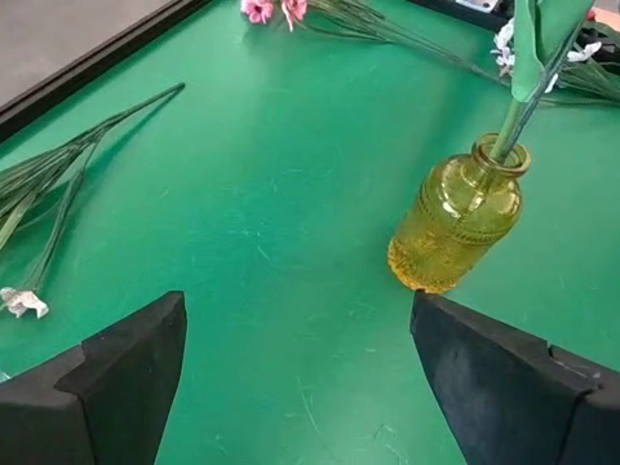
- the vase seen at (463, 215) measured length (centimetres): 12
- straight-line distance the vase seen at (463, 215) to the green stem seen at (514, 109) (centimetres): 7
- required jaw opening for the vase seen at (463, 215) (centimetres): 6
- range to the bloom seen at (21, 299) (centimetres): 29
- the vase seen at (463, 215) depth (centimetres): 26
